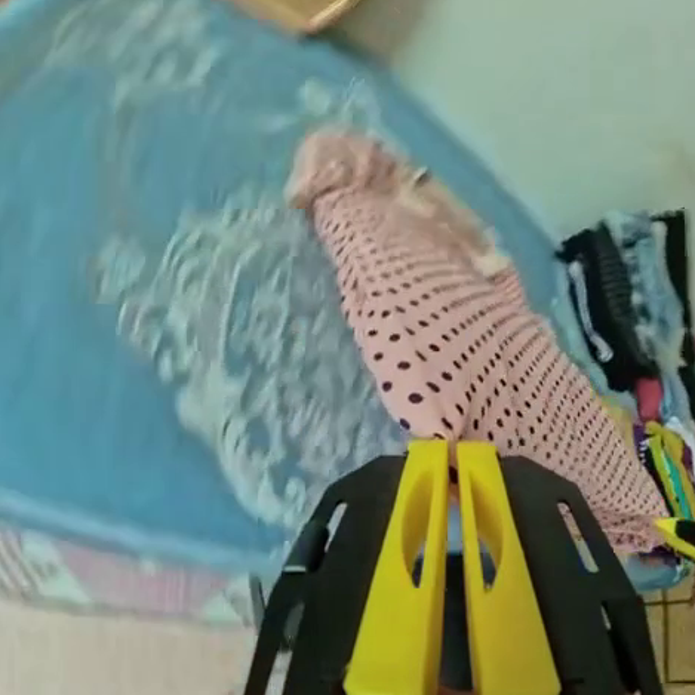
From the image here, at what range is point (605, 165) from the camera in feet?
3.553

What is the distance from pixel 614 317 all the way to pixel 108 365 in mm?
1151

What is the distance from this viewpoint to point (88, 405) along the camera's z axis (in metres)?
0.324

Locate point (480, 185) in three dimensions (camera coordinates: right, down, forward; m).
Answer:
(0.336, -0.453, 1.079)

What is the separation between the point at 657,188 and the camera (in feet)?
3.565

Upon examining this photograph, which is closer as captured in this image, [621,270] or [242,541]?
[242,541]

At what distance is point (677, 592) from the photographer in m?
1.311

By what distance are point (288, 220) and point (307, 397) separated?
0.255m

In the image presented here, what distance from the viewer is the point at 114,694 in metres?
0.602

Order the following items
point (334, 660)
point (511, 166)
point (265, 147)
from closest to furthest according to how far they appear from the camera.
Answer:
point (334, 660)
point (265, 147)
point (511, 166)

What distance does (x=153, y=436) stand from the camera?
345 mm

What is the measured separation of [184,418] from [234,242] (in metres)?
0.226

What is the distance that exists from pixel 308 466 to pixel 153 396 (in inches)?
6.63

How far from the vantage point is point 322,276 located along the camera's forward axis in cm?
56.5

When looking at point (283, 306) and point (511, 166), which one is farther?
point (511, 166)

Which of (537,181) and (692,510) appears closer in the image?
(692,510)

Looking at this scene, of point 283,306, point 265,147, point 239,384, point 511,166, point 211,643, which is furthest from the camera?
point 511,166

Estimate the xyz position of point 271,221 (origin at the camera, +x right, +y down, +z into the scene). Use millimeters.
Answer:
(-102, -166, 554)

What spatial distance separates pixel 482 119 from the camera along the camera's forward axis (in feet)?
3.522

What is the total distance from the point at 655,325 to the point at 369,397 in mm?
916

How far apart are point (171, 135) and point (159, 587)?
82.8 cm

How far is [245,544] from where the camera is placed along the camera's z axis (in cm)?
35.9

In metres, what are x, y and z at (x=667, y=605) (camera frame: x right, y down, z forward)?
(1.532, 1.197, 1.327)
